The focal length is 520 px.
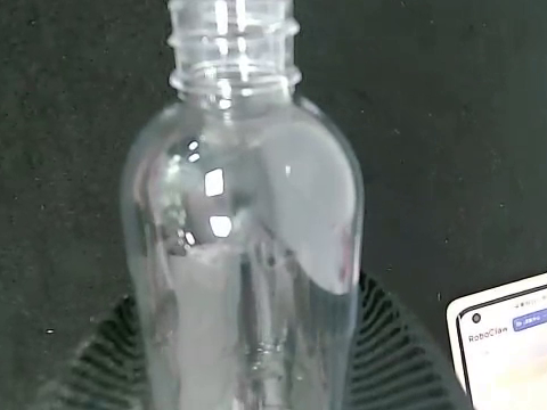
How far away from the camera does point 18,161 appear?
8.29 inches

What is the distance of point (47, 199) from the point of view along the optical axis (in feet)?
0.70

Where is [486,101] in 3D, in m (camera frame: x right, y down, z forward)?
(0.104, -0.050, 0.253)

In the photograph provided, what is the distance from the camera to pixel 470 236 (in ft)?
0.83

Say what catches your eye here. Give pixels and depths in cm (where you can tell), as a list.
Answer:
- bare bottle [239,207]
- smartphone [524,378]: 26.3 cm

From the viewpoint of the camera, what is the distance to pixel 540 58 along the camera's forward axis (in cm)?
25.9

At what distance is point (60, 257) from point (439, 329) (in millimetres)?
177

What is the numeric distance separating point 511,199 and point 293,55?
130mm

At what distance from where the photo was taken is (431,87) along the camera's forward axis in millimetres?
246

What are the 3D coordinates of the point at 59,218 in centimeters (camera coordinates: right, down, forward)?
(-8.8, 0.5, 21.5)

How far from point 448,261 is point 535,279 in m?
0.05

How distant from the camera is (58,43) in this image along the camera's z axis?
21.2cm

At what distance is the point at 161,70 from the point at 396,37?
4.28 inches

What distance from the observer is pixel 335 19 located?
0.24 m

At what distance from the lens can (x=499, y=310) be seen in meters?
0.26
